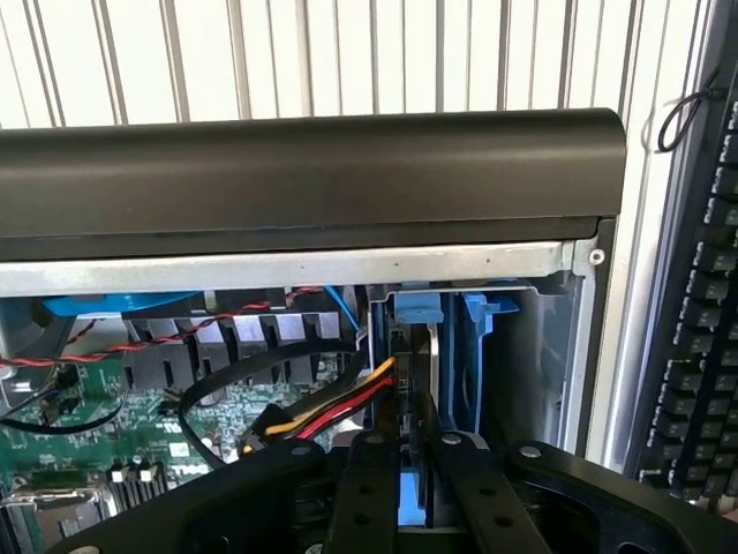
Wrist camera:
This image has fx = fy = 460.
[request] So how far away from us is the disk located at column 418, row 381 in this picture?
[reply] 172 mm
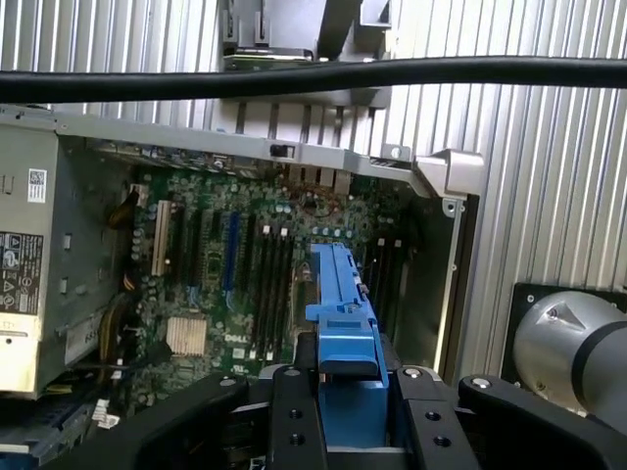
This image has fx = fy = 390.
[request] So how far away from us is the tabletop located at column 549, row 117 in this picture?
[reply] 500 mm
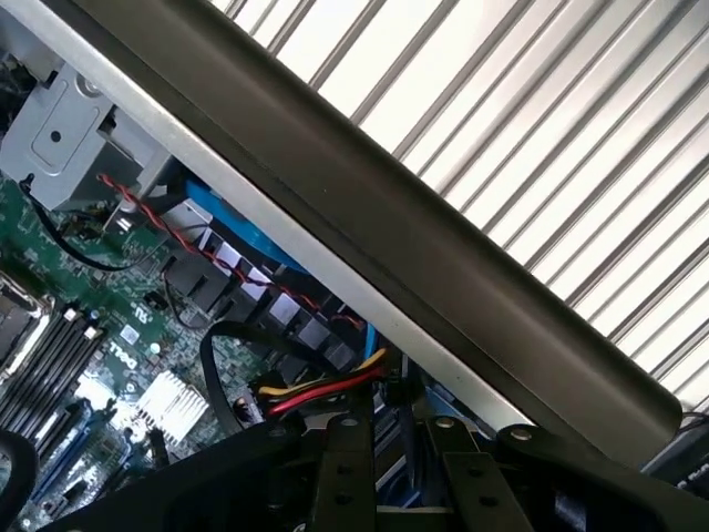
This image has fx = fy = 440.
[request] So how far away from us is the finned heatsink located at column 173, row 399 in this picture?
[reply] 332 mm
